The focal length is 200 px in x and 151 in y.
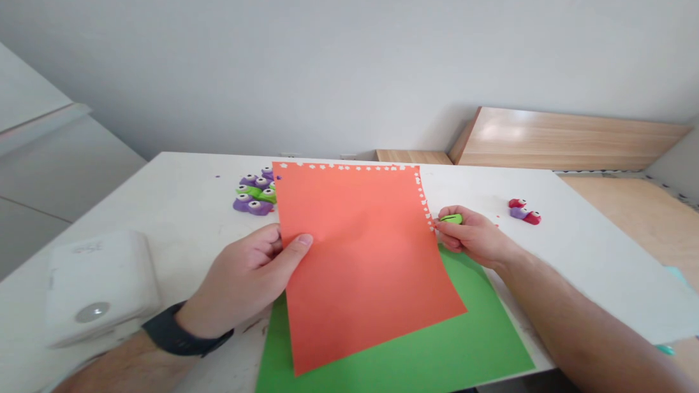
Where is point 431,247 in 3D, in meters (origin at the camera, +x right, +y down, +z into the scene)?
(0.125, 0.104, 0.281)

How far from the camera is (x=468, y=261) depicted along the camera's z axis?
0.929 feet

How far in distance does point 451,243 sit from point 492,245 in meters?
0.058

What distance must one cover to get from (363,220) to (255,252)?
126 millimetres

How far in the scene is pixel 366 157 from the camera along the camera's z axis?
1064 mm

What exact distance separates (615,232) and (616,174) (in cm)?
161.8

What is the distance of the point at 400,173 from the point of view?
1.018ft

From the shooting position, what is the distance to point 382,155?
1019 millimetres

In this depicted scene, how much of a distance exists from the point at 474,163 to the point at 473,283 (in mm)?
965

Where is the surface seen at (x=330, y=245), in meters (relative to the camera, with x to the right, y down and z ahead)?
(-0.020, 0.080, 0.252)

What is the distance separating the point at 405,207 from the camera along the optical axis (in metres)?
0.293

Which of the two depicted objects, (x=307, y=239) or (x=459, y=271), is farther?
(x=459, y=271)

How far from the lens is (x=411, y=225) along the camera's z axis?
0.286 meters

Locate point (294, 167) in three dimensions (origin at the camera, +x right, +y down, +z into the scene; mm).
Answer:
(-63, -46, 265)

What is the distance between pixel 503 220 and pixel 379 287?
0.320 meters

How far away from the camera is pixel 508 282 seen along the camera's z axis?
0.224 metres

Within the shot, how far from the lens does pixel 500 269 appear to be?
22.8cm

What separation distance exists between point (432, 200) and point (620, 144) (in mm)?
1668

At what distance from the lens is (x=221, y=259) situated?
210 millimetres
